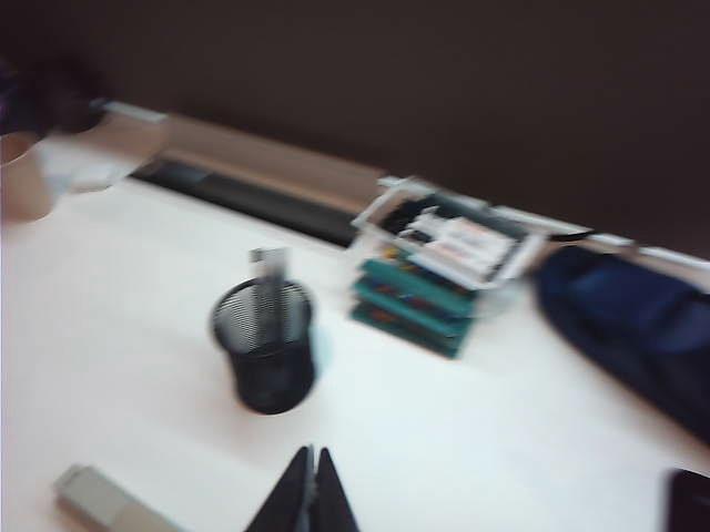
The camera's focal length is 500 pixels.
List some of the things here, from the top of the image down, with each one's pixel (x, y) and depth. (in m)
1. beige paper cup: [26, 193]; 0.652 m
2. dark blue fabric pouch: [650, 329]; 0.457 m
3. black mesh pen holder: [265, 339]; 0.451 m

